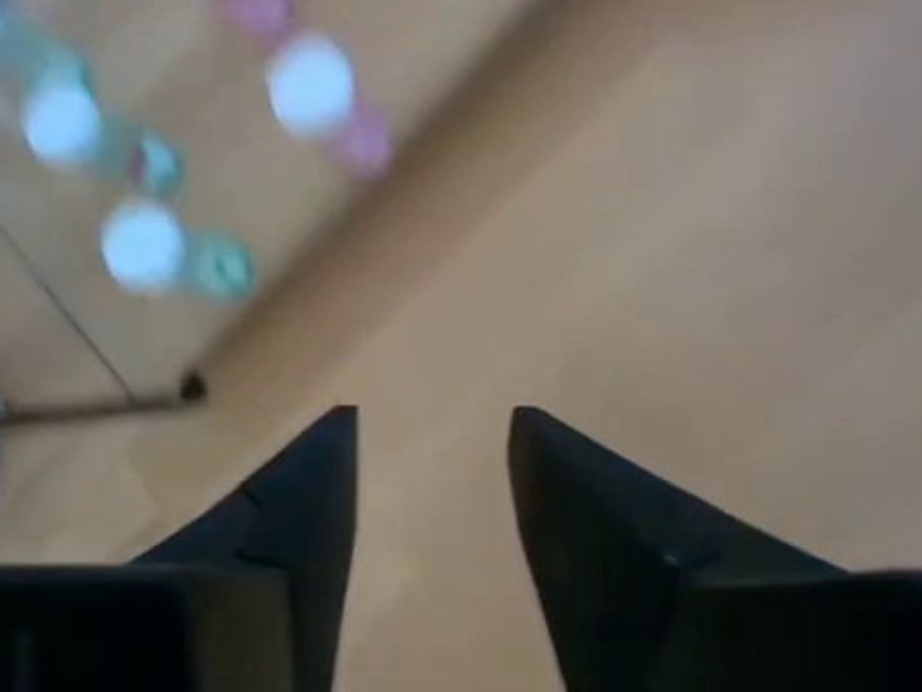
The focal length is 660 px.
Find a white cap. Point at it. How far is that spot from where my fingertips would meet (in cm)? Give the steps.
Where the fingertips would meet: pixel (433, 447), depth ≈ 11.0 cm
White cap: pixel (143, 226), depth ≈ 21.8 cm
Ahead = object depth - fingertip depth = 21.8 - 11.0 = 10.8 cm
Right of the fingertips ≈ -8.6 cm
Down from the fingertips ≈ -5.4 cm
Straight-line distance = √(ahead² + right² + down²) = √(10.8² + (-8.6)² + (-5.4)²) = 14.8 cm
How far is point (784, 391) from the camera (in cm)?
25.5
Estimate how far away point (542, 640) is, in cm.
27.4
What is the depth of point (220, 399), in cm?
32.3
